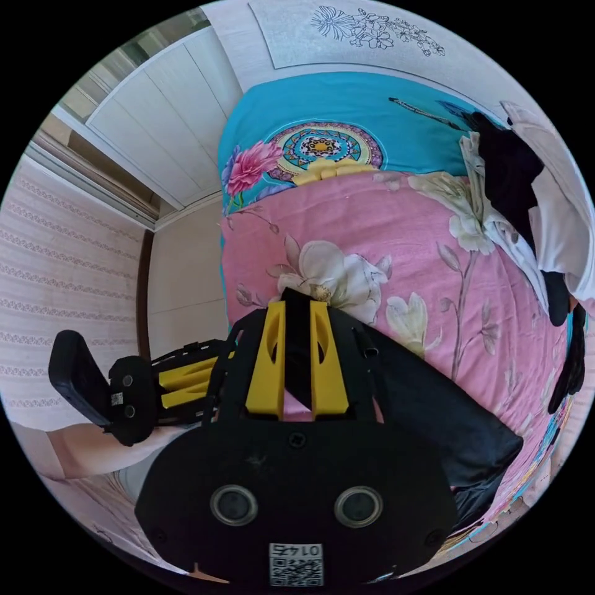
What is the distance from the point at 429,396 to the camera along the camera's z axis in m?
0.11

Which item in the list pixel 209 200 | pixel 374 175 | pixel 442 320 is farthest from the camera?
pixel 209 200

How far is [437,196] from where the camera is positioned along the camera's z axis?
13.4cm

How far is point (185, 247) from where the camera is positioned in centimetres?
84.7

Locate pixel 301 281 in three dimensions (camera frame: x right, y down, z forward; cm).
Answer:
(0.2, -2.0, 14.4)

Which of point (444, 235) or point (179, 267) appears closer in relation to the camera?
point (444, 235)

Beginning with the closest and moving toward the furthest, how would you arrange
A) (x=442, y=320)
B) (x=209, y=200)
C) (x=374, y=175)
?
(x=442, y=320) < (x=374, y=175) < (x=209, y=200)

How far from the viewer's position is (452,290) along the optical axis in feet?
0.39

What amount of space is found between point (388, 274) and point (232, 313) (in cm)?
14.7

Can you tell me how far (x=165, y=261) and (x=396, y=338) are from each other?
1.20 metres

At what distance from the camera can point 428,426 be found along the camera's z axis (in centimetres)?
10.3

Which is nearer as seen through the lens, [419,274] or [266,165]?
[419,274]

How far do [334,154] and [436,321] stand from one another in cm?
22.6

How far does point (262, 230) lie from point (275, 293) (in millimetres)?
71

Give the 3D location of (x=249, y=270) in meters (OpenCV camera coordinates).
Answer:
(-0.049, -0.033, 0.163)

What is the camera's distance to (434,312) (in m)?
0.12

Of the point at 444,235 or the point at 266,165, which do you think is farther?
the point at 266,165

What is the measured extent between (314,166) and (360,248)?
5.14 inches

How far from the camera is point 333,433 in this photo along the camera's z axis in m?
0.04

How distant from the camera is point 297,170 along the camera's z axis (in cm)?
17.6

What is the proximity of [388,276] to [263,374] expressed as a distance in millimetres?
117

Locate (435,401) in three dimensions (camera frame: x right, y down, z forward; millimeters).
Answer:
(114, 81, 105)

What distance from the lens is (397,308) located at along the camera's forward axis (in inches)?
4.88
